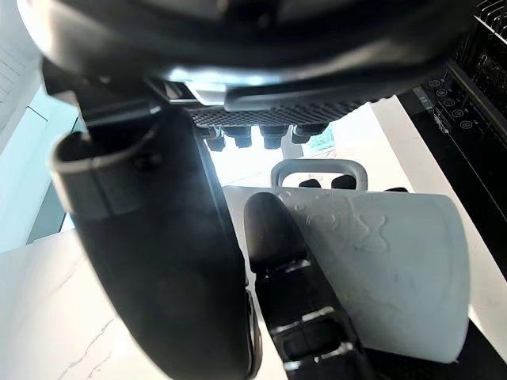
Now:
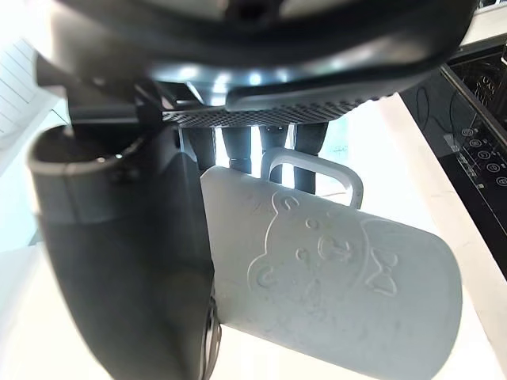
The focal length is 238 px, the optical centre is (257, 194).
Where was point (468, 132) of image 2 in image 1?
[435, 83]
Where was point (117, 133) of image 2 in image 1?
on the gripper
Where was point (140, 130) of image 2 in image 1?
on the gripper
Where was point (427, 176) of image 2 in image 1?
[396, 126]
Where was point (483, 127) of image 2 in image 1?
[449, 78]
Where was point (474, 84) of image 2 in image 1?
hidden
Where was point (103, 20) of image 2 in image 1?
on the gripper
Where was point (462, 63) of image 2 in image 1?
hidden
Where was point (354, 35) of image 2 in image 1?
on the gripper
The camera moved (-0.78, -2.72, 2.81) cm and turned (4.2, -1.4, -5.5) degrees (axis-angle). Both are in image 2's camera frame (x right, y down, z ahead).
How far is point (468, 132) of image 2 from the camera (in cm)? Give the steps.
Same point in image 1: (435, 83)
Lens distortion: small
With the camera's turn undone = (435, 83) rotated by (-4.2, 1.4, 5.5) degrees = (448, 119)
Shift in x = 448 - 468 = -20 px
Pixels from centre = 448 - 257 = 191 px
Depth = (focal length * move right - pixels from centre * move ahead) / shift = (238 * (-0.78) - 191 * 2.81) / (-20) = (-185.64 - 536.71) / (-20) = -722.35 / (-20) = 36.1 cm
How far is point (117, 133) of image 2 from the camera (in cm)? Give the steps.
Same point in image 1: it moves with the camera, so can't triangulate
Estimated depth ~ 4.7 cm
